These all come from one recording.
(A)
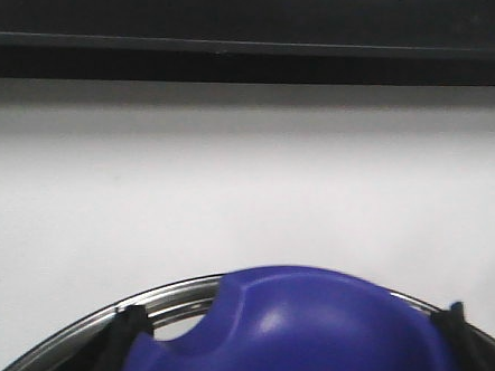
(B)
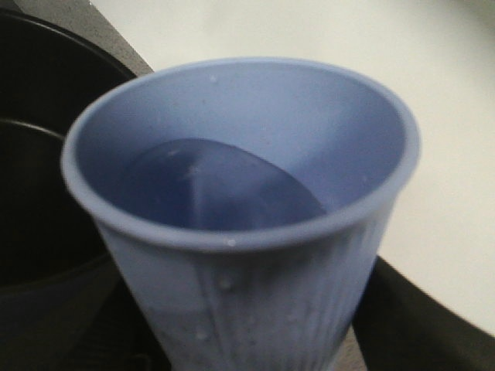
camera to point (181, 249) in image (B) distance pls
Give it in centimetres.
6.4 centimeters.
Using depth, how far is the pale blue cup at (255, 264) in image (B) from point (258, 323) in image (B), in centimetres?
2.0 centimeters.
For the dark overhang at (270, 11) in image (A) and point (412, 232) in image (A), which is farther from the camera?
Point (412, 232) in image (A).
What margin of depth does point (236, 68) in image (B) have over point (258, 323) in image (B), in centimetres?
4.3 centimeters.
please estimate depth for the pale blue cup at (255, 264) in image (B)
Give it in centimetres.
6.6 centimeters.
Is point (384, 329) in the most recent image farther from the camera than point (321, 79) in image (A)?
No.
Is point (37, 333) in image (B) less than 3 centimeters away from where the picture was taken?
No.
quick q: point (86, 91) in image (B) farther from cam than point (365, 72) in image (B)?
No.
